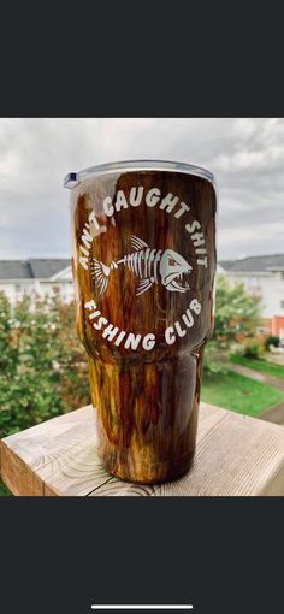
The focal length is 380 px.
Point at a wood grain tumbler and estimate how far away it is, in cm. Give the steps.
Pixel: (145, 307)
Endpoints: (142, 160), (147, 480)
Apparent size = sqrt((147 - 142)^2 + (480 - 160)^2) = 320 px
True size ≈ 21.7 cm
Distance = focal length * true size / apparent size = 380 * 21.7 / 320 = 25.8 cm
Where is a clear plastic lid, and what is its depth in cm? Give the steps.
Pixel: (136, 166)
Endpoints: (65, 176), (209, 171)
Apparent size = sqrt((209 - 65)^2 + (176 - 171)^2) = 144 px
True size ≈ 9.5 cm
Distance = focal length * true size / apparent size = 380 * 9.5 / 144 = 25.1 cm
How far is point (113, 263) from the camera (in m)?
0.249
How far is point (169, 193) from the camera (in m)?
0.244
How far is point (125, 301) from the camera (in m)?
0.250
